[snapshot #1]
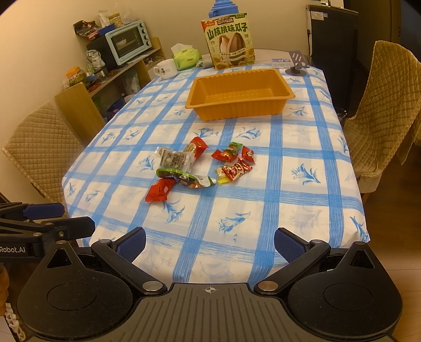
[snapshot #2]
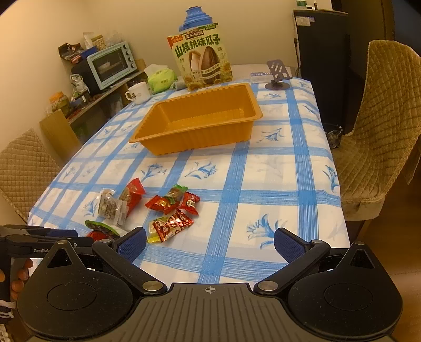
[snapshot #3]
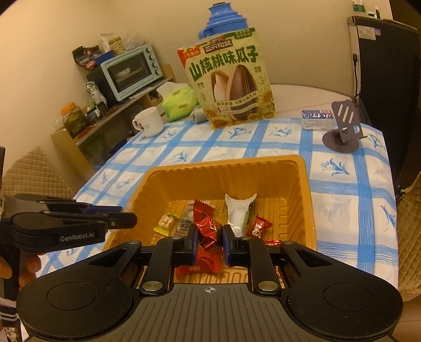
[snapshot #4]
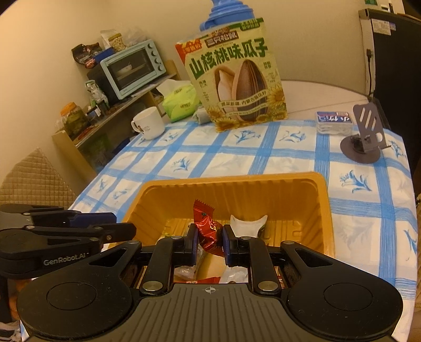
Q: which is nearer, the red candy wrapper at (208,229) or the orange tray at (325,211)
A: The red candy wrapper
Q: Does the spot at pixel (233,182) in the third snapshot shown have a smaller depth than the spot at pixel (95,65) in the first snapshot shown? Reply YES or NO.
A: YES
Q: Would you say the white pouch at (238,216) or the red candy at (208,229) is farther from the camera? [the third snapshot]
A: The white pouch
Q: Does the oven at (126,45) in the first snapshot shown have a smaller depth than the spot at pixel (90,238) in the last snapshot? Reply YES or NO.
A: NO
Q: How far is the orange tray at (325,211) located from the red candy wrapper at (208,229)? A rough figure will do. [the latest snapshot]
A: 13 cm
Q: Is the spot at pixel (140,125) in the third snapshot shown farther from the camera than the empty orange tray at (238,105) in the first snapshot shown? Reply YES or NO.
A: YES
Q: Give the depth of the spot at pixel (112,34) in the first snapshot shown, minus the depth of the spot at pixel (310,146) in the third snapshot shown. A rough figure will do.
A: 62 cm
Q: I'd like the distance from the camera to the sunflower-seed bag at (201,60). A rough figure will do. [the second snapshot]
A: 64 cm
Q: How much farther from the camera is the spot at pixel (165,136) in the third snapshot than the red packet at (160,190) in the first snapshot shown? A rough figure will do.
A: 25 cm
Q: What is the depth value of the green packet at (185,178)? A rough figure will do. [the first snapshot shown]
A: 37 cm
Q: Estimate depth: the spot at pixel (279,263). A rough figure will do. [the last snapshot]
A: 8 cm
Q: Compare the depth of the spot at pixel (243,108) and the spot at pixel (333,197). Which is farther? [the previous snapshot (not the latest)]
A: The spot at pixel (243,108)
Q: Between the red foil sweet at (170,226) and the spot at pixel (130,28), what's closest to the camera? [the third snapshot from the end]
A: The red foil sweet at (170,226)
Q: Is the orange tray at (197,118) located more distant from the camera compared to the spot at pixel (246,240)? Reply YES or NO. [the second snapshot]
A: YES
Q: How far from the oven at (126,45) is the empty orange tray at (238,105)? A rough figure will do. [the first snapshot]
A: 135 cm
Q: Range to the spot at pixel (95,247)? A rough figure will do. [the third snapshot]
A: 34 cm
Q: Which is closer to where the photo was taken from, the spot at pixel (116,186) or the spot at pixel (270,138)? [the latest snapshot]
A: The spot at pixel (270,138)
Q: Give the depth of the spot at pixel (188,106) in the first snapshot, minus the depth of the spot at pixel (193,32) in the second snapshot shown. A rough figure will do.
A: -10 cm
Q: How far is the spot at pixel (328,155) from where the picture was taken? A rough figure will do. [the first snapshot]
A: 36 cm
